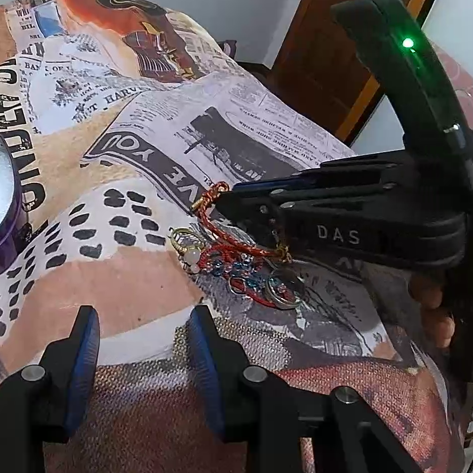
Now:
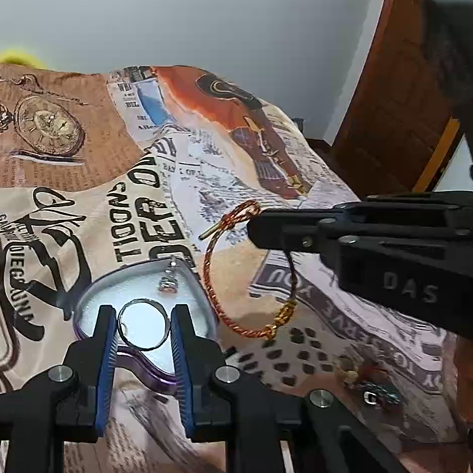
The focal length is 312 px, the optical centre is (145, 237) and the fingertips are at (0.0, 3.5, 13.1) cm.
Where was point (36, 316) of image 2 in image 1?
out of view
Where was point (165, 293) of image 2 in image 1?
out of view
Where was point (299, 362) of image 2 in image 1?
[112, 229]
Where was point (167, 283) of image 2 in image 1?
out of view
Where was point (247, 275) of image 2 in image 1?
[84, 147]
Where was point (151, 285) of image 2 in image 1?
out of view
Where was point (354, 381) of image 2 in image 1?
[200, 262]
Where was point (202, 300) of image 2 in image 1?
[9, 170]
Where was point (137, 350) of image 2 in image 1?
out of view
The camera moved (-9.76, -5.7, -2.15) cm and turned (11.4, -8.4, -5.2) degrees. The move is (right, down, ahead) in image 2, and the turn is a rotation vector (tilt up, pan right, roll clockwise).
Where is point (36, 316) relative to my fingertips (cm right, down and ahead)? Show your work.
In image 1: out of view, so can't triangulate
Estimated depth ≈ 22.1 cm
Right of the camera ≈ -8.3 cm
Down from the camera ≈ 6.0 cm
From the fingertips = (right, down, depth) - fingertips = (-8.3, 6.0, 22.1) - (0.0, 3.5, 13.1) = (-8.3, 2.5, 9.0) cm
Between the fingers? no
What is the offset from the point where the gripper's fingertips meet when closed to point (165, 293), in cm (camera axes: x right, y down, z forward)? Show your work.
In image 1: out of view, so can't triangulate
Estimated depth ≈ 22.7 cm
Right of the camera = (x - centre x) * depth / focal length = (165 - 145) * 22.7 / 312 = 1.5 cm
Down from the camera = (y - centre y) * depth / focal length = (293 - 237) * 22.7 / 312 = 4.1 cm
From the fingertips = (right, down, depth) - fingertips = (1.5, 4.1, 22.7) - (0.0, 3.5, 13.1) = (1.5, 0.6, 9.6) cm
Between the fingers? no
